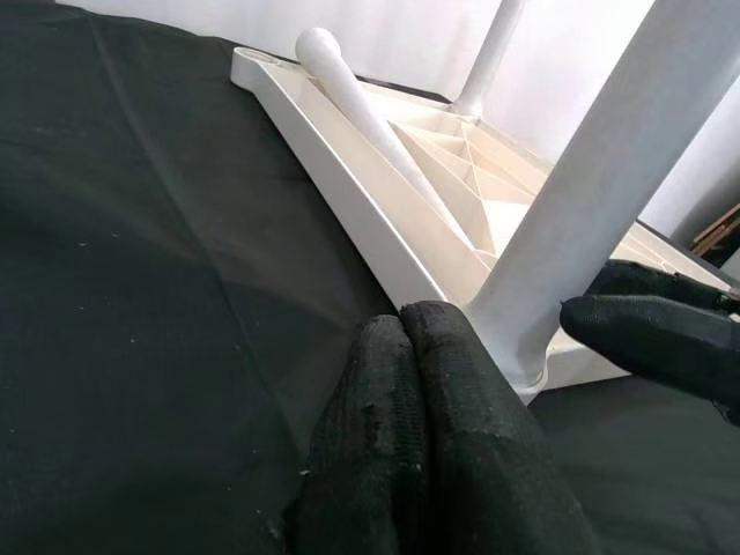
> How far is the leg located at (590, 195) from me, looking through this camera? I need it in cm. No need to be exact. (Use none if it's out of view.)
I'd say 17 cm.
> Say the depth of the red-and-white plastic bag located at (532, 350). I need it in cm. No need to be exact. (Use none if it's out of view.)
none
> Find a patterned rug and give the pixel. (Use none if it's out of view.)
none
